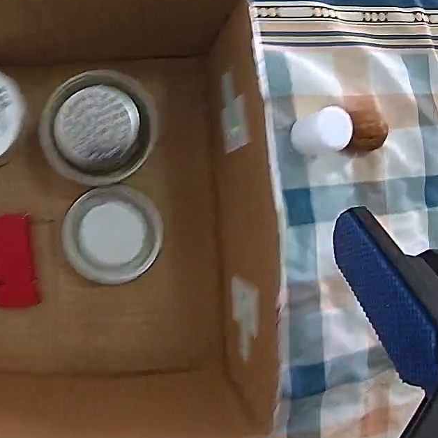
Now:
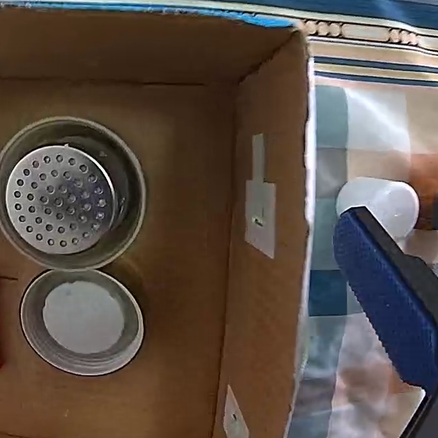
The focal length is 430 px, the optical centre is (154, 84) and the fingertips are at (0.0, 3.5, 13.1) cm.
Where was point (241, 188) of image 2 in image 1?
[218, 118]
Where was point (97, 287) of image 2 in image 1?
[122, 203]
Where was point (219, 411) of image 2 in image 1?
[227, 306]
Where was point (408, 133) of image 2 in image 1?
[338, 81]
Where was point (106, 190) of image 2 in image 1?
[127, 115]
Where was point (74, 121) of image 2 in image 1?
[96, 74]
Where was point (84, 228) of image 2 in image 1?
[114, 145]
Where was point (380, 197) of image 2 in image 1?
[320, 120]
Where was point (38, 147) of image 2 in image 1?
[75, 92]
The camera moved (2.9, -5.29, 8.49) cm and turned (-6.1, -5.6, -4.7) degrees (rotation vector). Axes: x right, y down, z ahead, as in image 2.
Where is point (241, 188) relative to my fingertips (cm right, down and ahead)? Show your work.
In image 1: (218, 118)
Lens distortion: small
With the camera's turn undone = (218, 118) rotated by (6.1, 5.6, 4.7) degrees = (260, 79)
Disparity in y = 79 - 188 = -109 px
Pixels from centre = 79 - 84 = -5 px
Depth = (focal length × move down - pixels from centre × move ahead) / disparity = (430 × (-5.29) - (-5) × 8.49) / (-109) = (-2274.7 - (-42.45)) / (-109) = -2232.25 / (-109) = 20.5 cm
Right of the camera ≈ 4.3 cm
Down from the camera ≈ 5.1 cm
Offset = (right, down, depth) - fingertips = (4.3, 5.1, 20.5) - (0.0, 3.5, 13.1) = (4.3, 1.6, 7.4) cm
If I closed now, would that point be between the fingertips? no
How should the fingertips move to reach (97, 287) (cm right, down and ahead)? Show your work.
In image 1: (122, 203)
Lens distortion: too large to triangulate
Estimated depth ≈ 19.6 cm
Right of the camera ≈ -2.8 cm
Down from the camera ≈ 10.1 cm
Offset = (right, down, depth) - fingertips = (-2.8, 10.1, 19.6) - (0.0, 3.5, 13.1) = (-2.8, 6.6, 6.5) cm
If I closed now, would that point be between the fingertips? no
